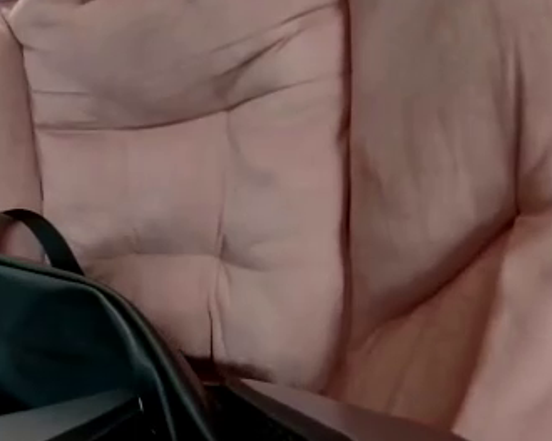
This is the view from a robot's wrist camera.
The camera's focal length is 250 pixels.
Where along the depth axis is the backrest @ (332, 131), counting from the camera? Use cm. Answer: 20.5 cm
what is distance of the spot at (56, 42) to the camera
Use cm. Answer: 15.9 cm
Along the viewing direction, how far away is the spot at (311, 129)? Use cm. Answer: 20.5 cm
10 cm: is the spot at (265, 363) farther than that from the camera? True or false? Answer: True
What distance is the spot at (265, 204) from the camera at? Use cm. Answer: 21.0 cm
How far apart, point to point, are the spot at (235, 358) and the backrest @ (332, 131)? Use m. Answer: 0.220 m
